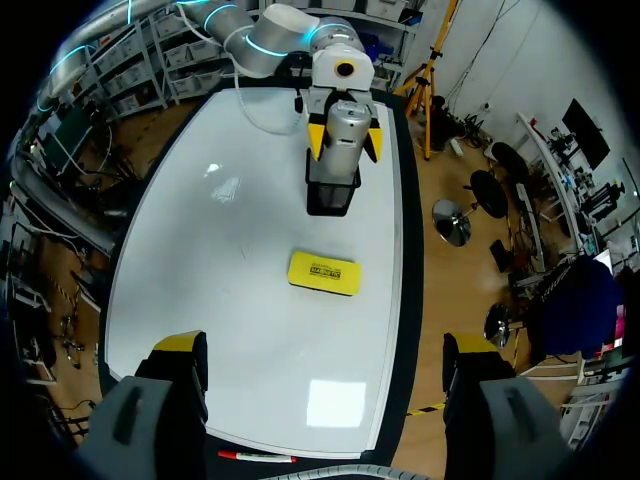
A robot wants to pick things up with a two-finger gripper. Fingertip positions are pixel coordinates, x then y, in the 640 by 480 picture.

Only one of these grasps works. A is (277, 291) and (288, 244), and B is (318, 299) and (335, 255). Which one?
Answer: B

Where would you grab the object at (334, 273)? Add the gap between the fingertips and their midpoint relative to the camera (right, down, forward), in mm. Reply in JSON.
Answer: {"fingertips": [[319, 298], [328, 255]], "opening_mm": 71, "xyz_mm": [-2, 50, 333]}

